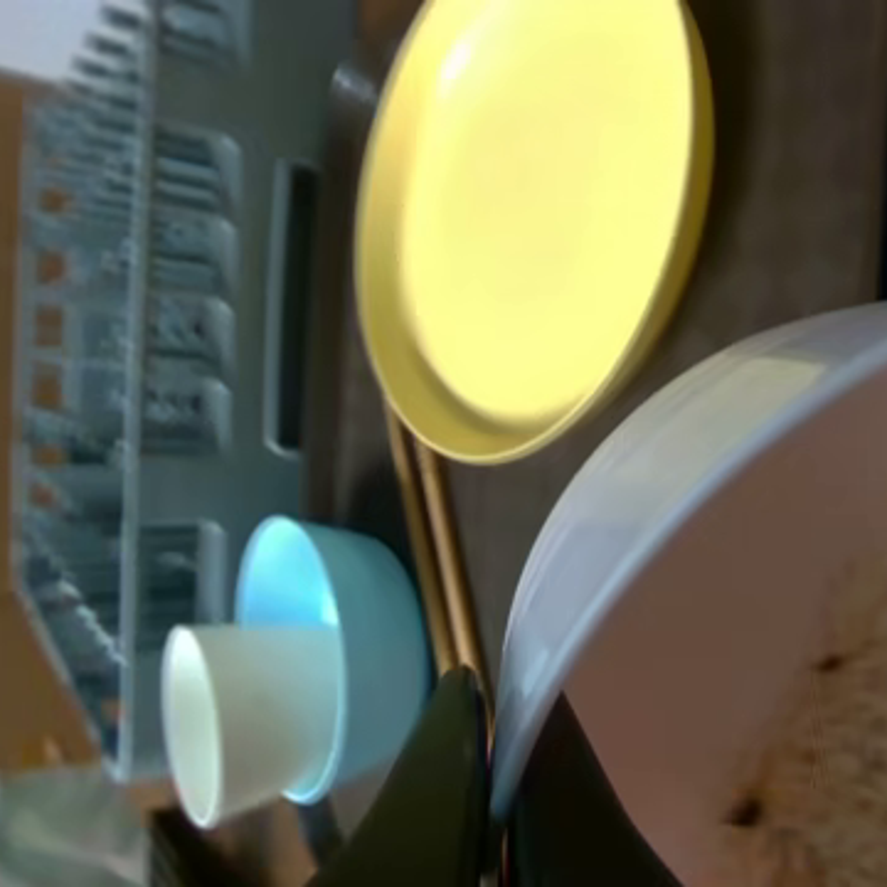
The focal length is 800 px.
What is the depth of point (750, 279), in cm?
21.2
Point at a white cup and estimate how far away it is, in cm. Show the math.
Pixel: (252, 678)
Edges: (252, 629), (252, 806)
Size in the image = 806 − 629 = 177 px
True size ≈ 6.7 cm
Depth = focal length × true size / size in the image = 800 × 6.7 / 177 = 30.3 cm
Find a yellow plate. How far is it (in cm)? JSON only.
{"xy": [540, 136], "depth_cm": 27.7}
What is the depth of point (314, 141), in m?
0.407
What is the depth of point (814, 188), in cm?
19.6
